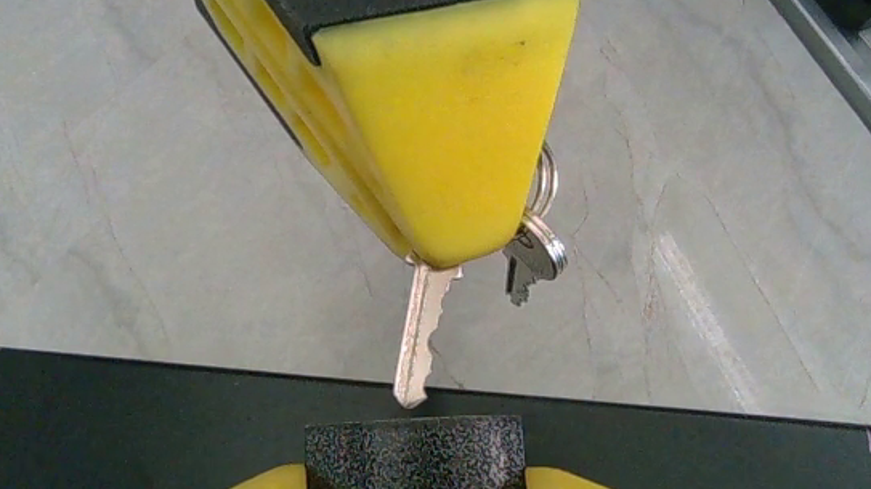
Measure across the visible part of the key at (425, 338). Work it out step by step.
Physical size ≈ 2.0 cm
Endpoints: (414, 406), (437, 270)
Size in pixels = √((437 − 414)² + (406 − 270)²) = 138 px
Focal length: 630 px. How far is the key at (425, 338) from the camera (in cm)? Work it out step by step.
Depth = focal length × physical size ÷ size in pixels = 630 × 2.0 ÷ 138 = 9.1 cm
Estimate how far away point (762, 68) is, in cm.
32.9
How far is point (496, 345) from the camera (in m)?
0.284
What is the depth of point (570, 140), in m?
0.321
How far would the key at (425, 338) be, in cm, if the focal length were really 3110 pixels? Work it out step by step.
Depth = focal length × physical size ÷ size in pixels = 3110 × 2.0 ÷ 138 = 45.1 cm
